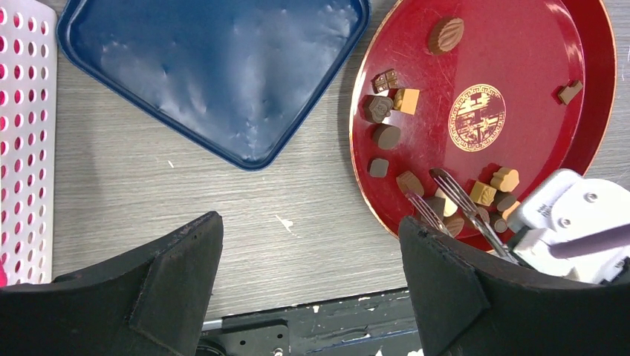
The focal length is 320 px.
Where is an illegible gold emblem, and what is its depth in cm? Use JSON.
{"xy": [478, 111], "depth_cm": 33.7}
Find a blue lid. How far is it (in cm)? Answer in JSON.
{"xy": [226, 66], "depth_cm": 27.1}
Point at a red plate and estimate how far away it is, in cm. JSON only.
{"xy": [536, 44], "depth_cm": 33.2}
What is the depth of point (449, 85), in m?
0.321
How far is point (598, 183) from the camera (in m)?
0.167
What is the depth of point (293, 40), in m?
0.277
